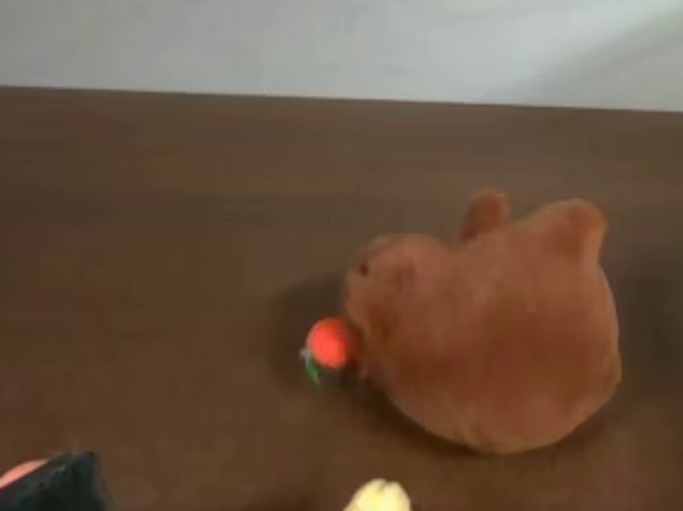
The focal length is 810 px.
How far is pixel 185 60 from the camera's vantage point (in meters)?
0.630

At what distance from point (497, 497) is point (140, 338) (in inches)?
7.24

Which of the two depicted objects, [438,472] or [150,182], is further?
[150,182]

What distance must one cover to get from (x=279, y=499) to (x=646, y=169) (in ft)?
1.101

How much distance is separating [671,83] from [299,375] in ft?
1.279

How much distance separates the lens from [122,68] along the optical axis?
2.102 feet

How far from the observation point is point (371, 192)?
50.3cm

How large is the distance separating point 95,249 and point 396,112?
0.241 m

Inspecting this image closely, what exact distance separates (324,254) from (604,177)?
0.195 m

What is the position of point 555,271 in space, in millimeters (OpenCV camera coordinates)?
(79, 6, 293)

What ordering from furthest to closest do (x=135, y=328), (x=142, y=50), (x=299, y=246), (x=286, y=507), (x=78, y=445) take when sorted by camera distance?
1. (x=142, y=50)
2. (x=299, y=246)
3. (x=135, y=328)
4. (x=78, y=445)
5. (x=286, y=507)

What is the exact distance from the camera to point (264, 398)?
0.360m

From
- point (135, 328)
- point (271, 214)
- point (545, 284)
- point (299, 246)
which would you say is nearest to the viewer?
point (545, 284)

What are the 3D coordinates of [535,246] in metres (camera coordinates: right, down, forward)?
(0.074, -0.003, 0.300)

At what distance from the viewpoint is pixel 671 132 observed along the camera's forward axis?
56.2 centimetres

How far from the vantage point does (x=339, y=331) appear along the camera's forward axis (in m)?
0.341

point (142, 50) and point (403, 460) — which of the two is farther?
point (142, 50)

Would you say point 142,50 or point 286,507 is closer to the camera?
point 286,507

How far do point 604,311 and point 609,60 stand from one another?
1.145 feet

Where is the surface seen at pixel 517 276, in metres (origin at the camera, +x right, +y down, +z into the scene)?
(0.066, 0.008, 0.295)

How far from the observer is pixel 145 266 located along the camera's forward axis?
0.448 m

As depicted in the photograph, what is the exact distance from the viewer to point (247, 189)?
512 millimetres

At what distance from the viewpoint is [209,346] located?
1.282 ft
